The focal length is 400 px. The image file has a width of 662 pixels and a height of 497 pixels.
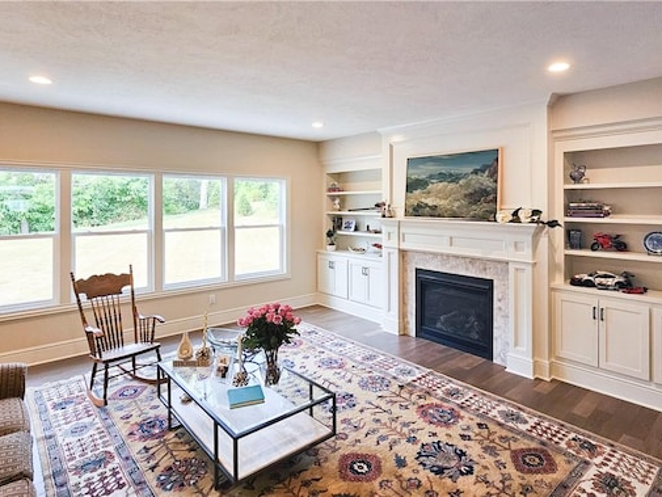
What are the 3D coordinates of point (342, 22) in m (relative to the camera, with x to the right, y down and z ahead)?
(0.07, -1.25, 2.22)

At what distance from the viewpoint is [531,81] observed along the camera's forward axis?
312cm

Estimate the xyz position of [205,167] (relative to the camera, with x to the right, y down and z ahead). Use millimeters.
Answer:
(-1642, -1070, 5358)

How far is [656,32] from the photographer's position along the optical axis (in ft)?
7.28

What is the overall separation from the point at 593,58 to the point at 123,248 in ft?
16.4

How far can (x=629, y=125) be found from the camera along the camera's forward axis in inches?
125

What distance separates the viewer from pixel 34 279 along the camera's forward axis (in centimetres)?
438

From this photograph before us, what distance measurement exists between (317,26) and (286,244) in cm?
420

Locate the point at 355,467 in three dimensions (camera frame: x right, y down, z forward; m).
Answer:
(0.16, 1.34, 2.44)

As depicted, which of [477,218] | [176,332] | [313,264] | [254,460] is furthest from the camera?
[313,264]

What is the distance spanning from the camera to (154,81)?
3366 millimetres

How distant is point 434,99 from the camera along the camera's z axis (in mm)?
3688

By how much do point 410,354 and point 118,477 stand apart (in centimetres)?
285

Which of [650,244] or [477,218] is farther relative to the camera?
[477,218]

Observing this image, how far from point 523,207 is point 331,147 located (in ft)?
10.7

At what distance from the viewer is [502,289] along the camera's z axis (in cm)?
403

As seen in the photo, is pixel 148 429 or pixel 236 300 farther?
pixel 236 300

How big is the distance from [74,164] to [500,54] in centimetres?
432

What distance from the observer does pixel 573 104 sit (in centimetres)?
345

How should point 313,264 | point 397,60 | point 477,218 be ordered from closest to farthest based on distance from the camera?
point 397,60 → point 477,218 → point 313,264

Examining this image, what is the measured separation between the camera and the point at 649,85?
9.93ft

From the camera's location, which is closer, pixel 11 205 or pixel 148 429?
pixel 148 429

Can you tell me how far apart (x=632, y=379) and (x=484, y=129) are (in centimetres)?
268
